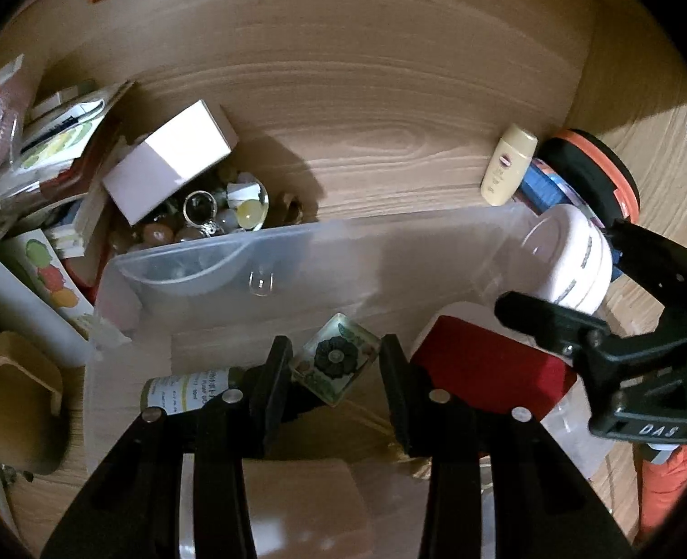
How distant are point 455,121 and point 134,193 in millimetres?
254

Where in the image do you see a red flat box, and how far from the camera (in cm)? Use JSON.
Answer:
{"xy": [487, 370], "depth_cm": 8.8}

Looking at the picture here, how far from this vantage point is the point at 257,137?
16.4 cm

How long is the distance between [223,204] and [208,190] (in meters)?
0.012

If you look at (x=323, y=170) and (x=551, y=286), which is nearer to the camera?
(x=551, y=286)

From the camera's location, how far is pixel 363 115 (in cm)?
18.4

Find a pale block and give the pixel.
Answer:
(301, 502)

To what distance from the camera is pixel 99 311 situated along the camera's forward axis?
8.0 cm

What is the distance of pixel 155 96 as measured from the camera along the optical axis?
109 millimetres

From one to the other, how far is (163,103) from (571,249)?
0.220 meters

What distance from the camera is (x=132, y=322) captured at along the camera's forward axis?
0.348ft

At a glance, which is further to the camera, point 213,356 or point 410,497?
point 213,356

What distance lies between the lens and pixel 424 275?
0.566ft

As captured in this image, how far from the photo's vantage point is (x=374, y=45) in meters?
0.140

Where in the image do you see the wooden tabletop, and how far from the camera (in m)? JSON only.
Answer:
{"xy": [383, 138], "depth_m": 0.206}

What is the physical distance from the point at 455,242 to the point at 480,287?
0.065 m

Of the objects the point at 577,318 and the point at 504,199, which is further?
the point at 504,199

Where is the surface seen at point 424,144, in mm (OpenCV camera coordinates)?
(74, -121, 225)

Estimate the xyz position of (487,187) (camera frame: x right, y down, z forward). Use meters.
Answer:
(0.159, -0.101, 0.270)

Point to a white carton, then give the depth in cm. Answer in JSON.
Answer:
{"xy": [170, 161], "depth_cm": 10.2}

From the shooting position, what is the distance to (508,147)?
224 mm
